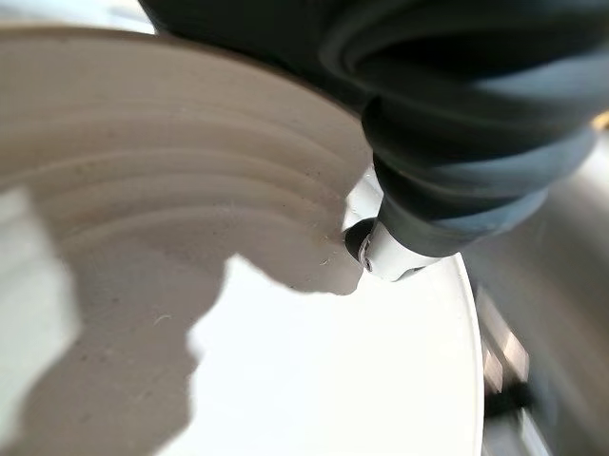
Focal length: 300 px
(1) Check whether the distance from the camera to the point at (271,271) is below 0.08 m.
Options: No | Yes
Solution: No
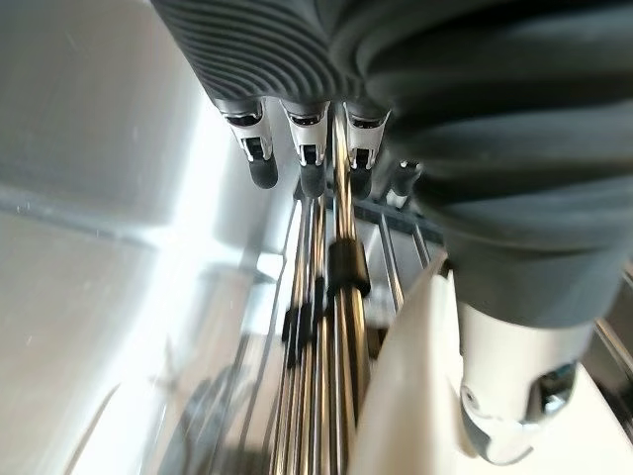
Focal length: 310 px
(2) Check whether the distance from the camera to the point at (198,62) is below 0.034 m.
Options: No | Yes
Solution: No
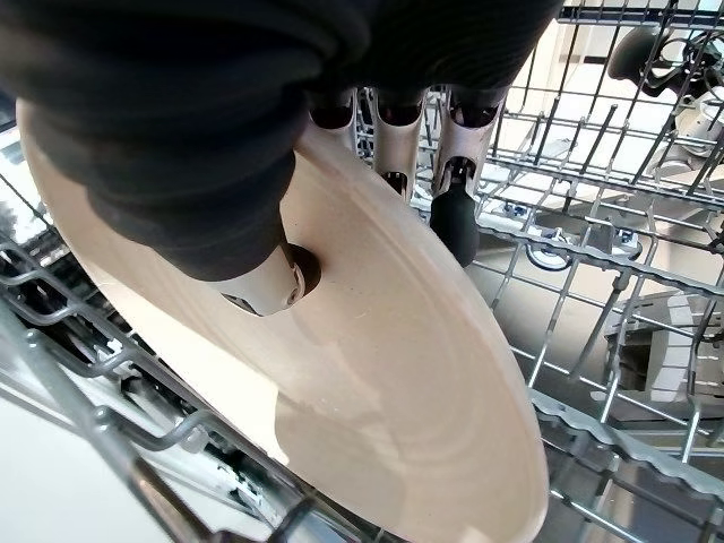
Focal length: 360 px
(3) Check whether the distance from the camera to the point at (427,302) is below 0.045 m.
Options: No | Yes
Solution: No
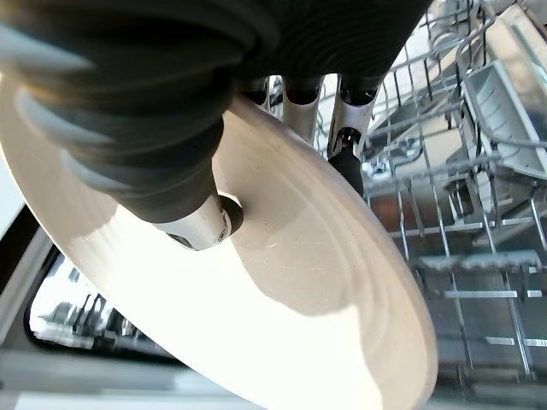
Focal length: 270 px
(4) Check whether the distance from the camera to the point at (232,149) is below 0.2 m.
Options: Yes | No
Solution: Yes
